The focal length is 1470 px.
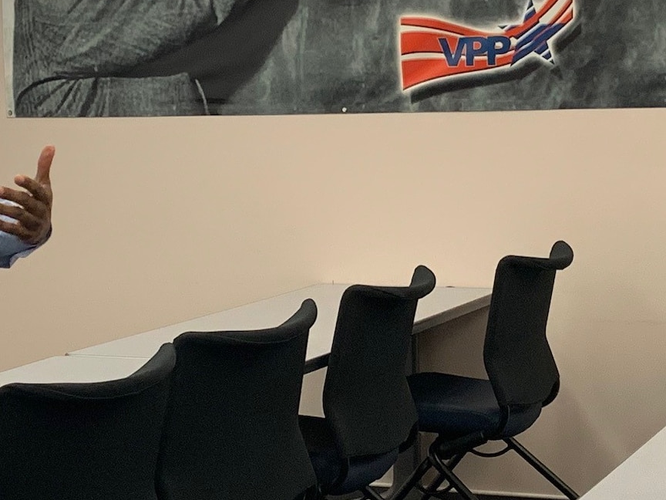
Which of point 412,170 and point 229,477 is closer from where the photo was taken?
point 229,477

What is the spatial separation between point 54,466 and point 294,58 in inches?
106

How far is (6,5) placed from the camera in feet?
17.6

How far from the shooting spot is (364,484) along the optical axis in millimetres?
3849

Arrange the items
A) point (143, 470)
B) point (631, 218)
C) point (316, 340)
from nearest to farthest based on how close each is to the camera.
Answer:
point (143, 470) → point (316, 340) → point (631, 218)

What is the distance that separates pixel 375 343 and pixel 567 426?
132 cm

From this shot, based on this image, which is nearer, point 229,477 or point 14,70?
point 229,477

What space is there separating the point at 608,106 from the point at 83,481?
8.50 ft

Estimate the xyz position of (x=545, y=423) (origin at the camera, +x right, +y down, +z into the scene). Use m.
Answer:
(0.71, 0.57, 4.90)

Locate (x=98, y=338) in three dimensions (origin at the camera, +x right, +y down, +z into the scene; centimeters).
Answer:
(-86, 32, 543)

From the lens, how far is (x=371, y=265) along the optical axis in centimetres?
503

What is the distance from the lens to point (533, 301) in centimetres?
429

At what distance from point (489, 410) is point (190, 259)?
56.2 inches

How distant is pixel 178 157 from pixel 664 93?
171 cm

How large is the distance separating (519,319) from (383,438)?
2.06 ft

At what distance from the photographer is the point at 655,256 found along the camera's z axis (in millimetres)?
4657

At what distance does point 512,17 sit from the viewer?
476cm

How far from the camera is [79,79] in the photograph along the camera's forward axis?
529 centimetres

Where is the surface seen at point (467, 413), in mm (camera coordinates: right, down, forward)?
(391, 475, 4283)

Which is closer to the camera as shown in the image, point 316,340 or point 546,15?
point 316,340

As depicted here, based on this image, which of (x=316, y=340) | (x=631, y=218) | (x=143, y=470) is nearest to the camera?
(x=143, y=470)

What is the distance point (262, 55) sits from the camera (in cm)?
505

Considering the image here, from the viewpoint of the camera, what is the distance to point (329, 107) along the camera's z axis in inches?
197
